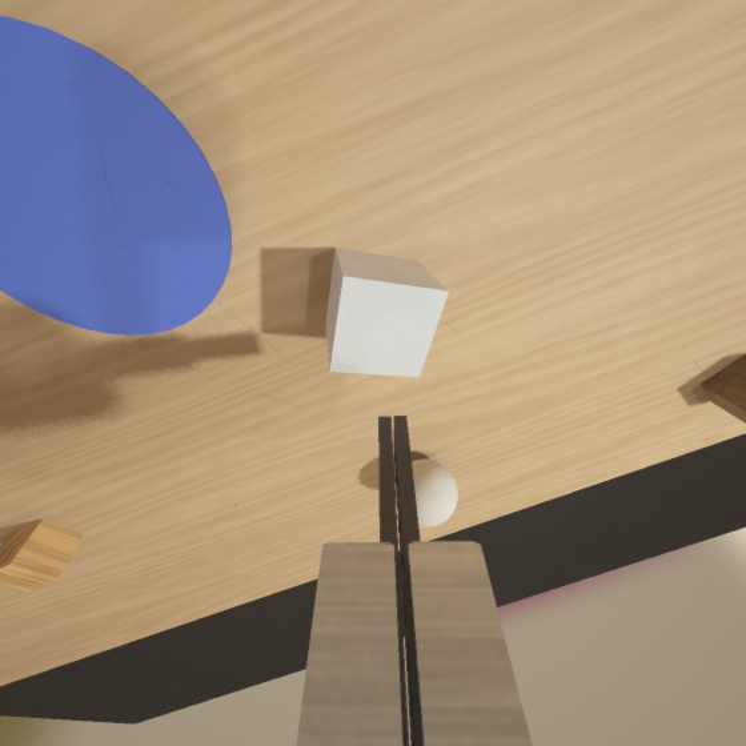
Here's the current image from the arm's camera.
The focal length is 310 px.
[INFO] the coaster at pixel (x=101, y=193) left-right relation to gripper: left
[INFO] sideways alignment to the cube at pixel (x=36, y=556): 7.6 in to the left
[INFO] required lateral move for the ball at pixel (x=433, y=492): right
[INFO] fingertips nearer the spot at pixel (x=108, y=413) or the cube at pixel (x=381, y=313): the cube at pixel (x=381, y=313)
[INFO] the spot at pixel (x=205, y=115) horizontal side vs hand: left
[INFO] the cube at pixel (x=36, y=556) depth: 6.7 in
